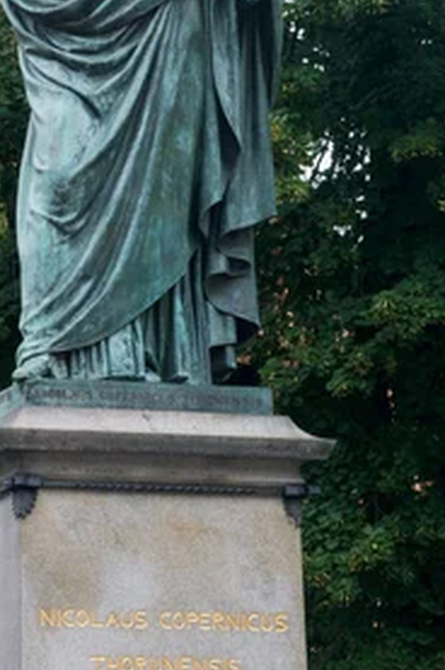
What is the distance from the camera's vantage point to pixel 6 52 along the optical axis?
2009cm

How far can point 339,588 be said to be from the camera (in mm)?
18880

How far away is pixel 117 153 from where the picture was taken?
452 inches

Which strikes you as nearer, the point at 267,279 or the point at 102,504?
the point at 102,504

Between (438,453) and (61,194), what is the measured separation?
9.27m

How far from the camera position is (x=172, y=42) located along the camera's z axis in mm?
11627

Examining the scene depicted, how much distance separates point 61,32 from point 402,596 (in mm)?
9047

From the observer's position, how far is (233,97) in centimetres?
1176

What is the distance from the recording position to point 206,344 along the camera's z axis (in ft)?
38.0

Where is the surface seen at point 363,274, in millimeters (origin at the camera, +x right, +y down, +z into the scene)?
(960, -411, 20686)

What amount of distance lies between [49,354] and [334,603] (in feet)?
26.7

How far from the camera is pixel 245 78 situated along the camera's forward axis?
11.9 m

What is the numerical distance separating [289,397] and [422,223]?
173cm

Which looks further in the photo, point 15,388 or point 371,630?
point 371,630

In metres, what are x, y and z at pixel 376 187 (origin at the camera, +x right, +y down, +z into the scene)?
(1.06, -1.02, 21.04)

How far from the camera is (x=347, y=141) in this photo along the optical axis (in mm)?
21066

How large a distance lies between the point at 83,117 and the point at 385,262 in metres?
9.04

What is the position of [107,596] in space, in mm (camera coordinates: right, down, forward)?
(-401, 911, 10587)

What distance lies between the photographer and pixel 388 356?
1973 cm

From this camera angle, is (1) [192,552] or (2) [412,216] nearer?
(1) [192,552]

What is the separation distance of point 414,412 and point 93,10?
364 inches
